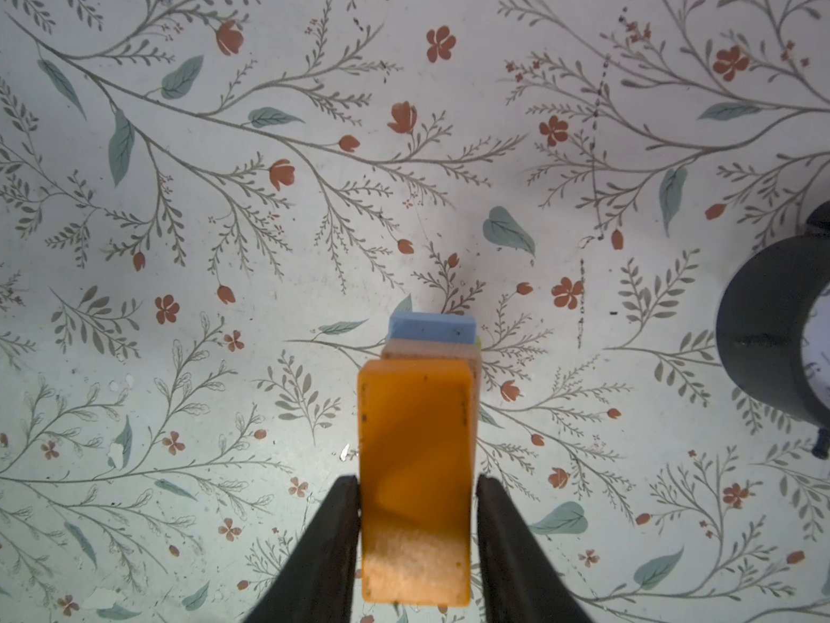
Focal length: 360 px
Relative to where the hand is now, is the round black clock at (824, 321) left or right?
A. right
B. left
A
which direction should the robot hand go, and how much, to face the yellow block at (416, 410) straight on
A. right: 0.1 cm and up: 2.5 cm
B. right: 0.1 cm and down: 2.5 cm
A
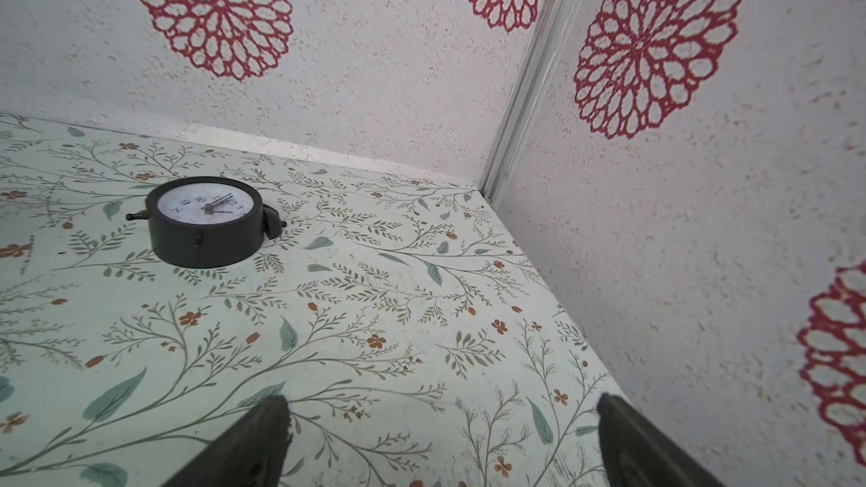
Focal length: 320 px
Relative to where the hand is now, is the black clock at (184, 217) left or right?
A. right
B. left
B
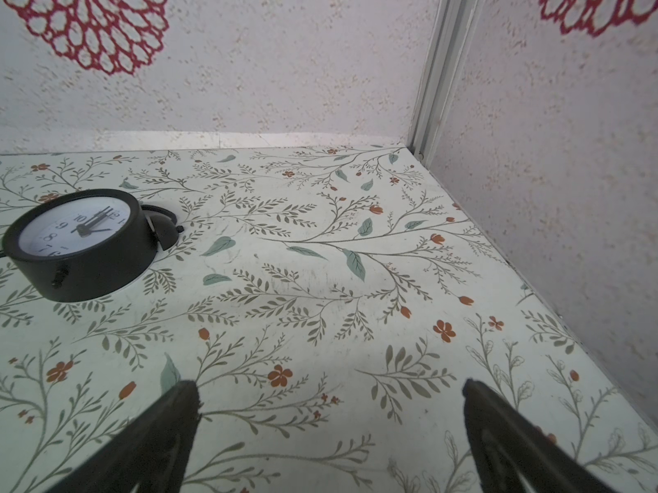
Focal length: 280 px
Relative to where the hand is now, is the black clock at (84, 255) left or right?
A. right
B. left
B
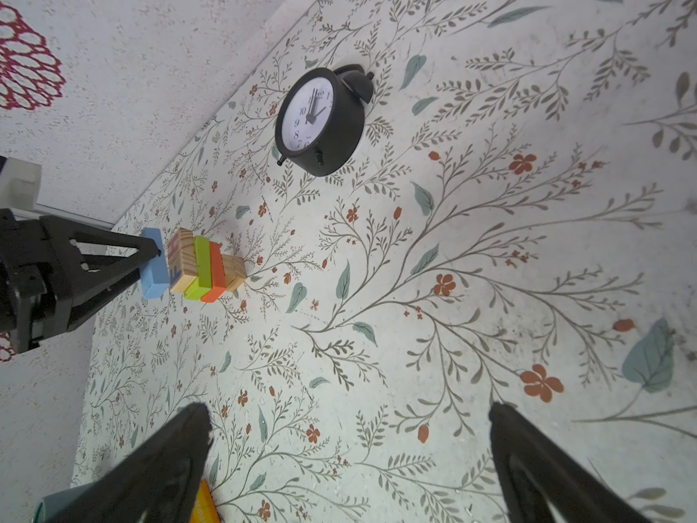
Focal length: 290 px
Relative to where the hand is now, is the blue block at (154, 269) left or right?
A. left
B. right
A
